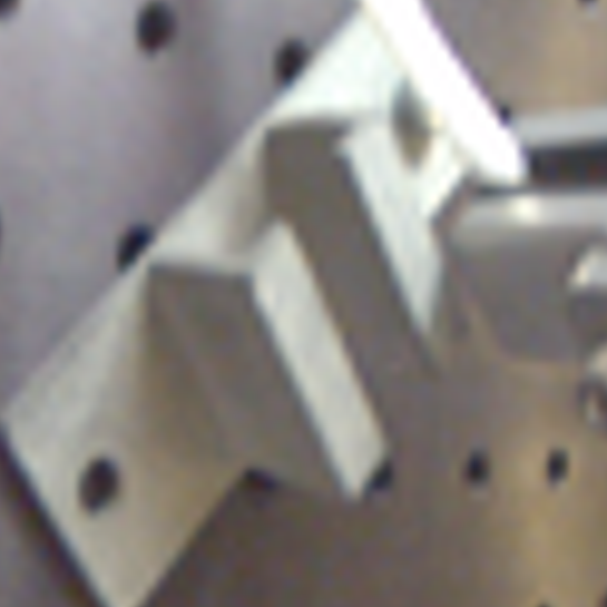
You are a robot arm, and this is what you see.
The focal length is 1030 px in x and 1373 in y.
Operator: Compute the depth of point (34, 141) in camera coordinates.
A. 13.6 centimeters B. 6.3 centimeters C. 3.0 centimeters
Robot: A. 13.6 centimeters
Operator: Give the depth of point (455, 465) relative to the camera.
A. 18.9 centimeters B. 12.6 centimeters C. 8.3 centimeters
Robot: A. 18.9 centimeters
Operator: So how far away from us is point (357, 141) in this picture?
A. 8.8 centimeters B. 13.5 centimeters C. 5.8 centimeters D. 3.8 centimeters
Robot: B. 13.5 centimeters
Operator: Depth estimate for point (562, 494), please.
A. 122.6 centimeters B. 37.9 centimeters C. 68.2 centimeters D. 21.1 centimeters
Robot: D. 21.1 centimeters
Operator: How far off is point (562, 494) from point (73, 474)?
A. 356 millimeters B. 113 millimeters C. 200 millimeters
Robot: B. 113 millimeters
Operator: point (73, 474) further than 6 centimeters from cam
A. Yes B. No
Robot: A. Yes
